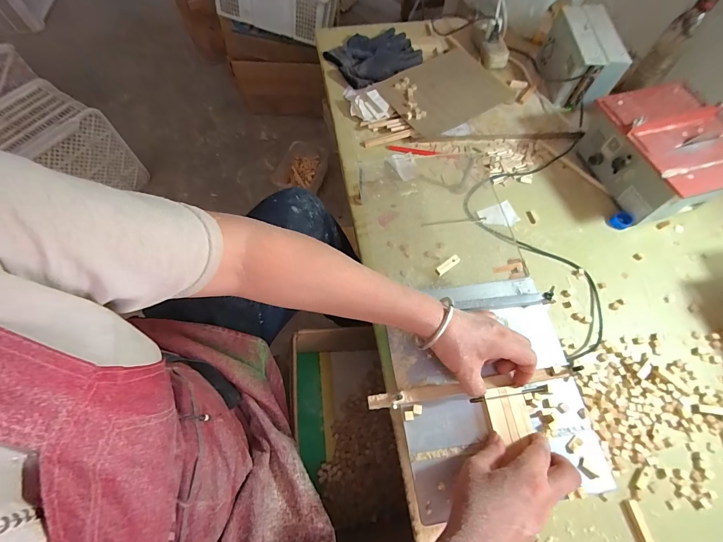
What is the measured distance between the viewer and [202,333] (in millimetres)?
450

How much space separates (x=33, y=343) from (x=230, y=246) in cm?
15.0

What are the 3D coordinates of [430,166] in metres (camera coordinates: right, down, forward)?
(0.143, -0.215, 0.674)

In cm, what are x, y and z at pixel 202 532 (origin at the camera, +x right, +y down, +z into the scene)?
(-16.1, 26.5, 33.1)

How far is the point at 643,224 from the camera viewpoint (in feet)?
2.061

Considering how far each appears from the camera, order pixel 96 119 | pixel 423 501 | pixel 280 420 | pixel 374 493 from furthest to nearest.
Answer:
pixel 96 119 > pixel 374 493 > pixel 280 420 > pixel 423 501

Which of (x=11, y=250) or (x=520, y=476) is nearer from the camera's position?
(x=11, y=250)

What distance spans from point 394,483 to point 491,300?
47.1 cm

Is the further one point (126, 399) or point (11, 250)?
point (126, 399)

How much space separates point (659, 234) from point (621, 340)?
0.252 m

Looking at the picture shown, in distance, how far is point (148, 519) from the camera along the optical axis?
24.6 cm

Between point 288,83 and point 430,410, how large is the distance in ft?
4.731

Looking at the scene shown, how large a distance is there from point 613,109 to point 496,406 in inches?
23.02

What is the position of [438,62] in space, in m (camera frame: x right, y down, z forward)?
(0.180, -0.484, 0.759)

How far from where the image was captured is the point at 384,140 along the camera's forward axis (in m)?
0.702

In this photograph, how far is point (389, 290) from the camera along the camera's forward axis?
341mm

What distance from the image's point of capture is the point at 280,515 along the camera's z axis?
40.6cm

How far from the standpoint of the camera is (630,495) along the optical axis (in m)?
0.440

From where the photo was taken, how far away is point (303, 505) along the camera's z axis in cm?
40.7

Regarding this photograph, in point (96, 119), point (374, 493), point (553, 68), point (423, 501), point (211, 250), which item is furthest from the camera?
point (96, 119)

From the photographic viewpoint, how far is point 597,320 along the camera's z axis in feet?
1.789

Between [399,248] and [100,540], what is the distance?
1.656ft

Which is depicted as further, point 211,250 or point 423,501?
point 423,501
